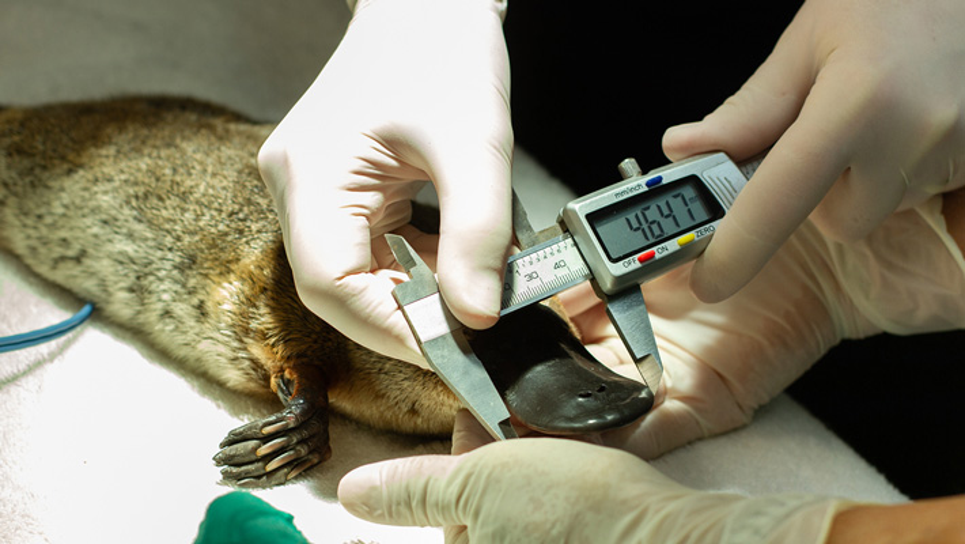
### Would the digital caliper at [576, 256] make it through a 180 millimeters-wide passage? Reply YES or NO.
YES

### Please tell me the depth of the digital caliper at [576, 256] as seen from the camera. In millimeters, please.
303 millimeters from the camera.

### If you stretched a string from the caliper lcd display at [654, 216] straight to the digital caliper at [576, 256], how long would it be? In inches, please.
Roughly 1.2 inches.

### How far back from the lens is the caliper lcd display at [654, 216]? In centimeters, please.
The depth is 31.0 centimeters.

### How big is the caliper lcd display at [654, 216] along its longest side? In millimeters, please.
It's 40 millimeters long.

